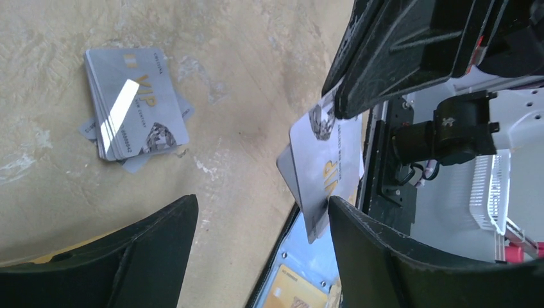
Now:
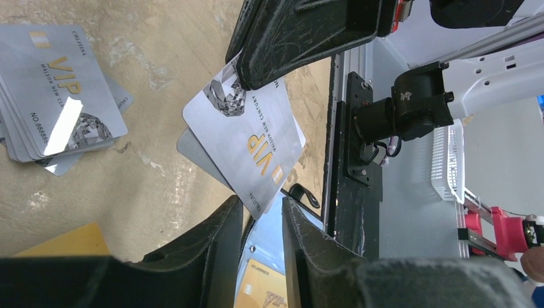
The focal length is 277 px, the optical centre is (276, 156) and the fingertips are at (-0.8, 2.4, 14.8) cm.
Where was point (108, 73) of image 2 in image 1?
[176, 88]
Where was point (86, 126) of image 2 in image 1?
[158, 134]
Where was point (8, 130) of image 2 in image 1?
[101, 133]
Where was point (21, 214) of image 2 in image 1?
[103, 203]
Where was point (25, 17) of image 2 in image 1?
[119, 40]
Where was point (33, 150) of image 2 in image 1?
[117, 151]
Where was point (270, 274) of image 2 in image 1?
[298, 281]
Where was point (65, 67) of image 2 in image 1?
[146, 83]
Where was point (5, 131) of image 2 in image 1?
[98, 134]
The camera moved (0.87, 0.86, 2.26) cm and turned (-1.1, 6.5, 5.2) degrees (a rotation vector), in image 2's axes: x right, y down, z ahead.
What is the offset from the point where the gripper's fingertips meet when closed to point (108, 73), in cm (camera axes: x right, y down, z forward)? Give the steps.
In image 1: (176, 88)
Lens distortion: small
With the camera's turn undone = (176, 88) rotated by (1.1, -6.5, -5.2) degrees = (132, 90)
Shift in x = 132 − 108 = 24 px
Pixels from centre = 132 − 276 = -144 px
Depth = (focal length × move right − pixels from centre × move ahead) ÷ shift = (277 × 0.87 − (-144) × 2.26) ÷ 24 = (240.99 − (-325.44)) ÷ 24 = 566.43 ÷ 24 = 23.6 cm
Right of the camera ≈ -14.5 cm
Down from the camera ≈ -7.2 cm
From the fingertips = (right, down, depth) − fingertips = (-14.5, -7.2, 23.6) − (-0.8, 2.4, 14.8) = (-13.7, -9.6, 8.8) cm
Would closing now pinch that exact spot? no
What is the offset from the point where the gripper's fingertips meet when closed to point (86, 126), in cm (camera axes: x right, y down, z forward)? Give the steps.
In image 1: (158, 134)
Lens distortion: small
With the camera's turn undone = (158, 134) rotated by (1.1, -6.5, -5.2) degrees = (117, 140)
Shift in x = 117 − 86 = 31 px
Pixels from centre = 117 − 276 = -159 px
Depth = (focal length × move right − pixels from centre × move ahead) ÷ shift = (277 × 0.87 − (-159) × 2.26) ÷ 31 = (240.99 − (-359.34)) ÷ 31 = 600.33 ÷ 31 = 19.4 cm
Right of the camera ≈ -13.5 cm
Down from the camera ≈ -2.2 cm
From the fingertips = (right, down, depth) − fingertips = (-13.5, -2.2, 19.4) − (-0.8, 2.4, 14.8) = (-12.7, -4.6, 4.6) cm
Would closing now pinch that exact spot? no
